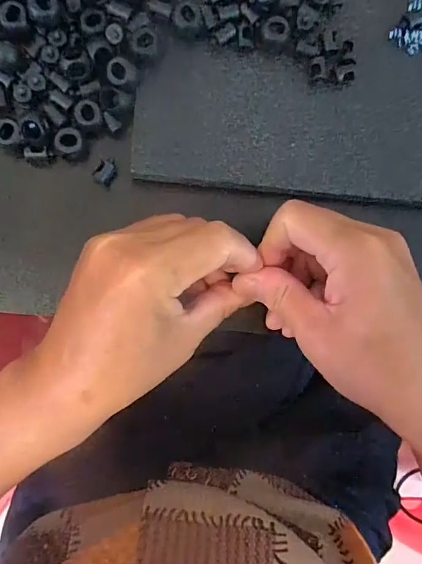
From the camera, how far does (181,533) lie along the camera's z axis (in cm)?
27.6

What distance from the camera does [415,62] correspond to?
261 mm

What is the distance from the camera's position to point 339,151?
258mm

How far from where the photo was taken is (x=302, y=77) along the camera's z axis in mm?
253

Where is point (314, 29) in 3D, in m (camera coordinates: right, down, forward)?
(0.060, -0.146, 0.249)

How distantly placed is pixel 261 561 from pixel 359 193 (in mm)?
224

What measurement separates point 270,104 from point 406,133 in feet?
0.289

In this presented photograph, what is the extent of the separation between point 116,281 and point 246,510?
0.613ft

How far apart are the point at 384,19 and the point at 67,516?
0.400 m

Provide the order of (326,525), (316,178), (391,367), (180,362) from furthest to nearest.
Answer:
(326,525) → (316,178) → (180,362) → (391,367)

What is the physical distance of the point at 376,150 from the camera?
0.858 ft

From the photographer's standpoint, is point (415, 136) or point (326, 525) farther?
point (326, 525)

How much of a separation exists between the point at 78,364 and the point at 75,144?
0.394ft

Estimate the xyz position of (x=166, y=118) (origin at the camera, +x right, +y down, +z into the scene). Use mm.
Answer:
(-25, -92, 243)

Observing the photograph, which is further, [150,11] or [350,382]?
[150,11]

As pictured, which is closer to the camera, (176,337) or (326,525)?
(176,337)

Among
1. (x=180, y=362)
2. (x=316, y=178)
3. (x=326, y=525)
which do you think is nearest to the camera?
(x=180, y=362)

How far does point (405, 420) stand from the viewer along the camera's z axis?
7.68 inches

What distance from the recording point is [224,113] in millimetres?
247

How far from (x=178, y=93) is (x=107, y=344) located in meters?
0.146

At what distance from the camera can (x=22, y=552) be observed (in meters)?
0.296

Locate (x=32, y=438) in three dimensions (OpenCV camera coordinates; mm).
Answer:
(-84, 74, 201)

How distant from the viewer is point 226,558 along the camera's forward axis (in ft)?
0.849
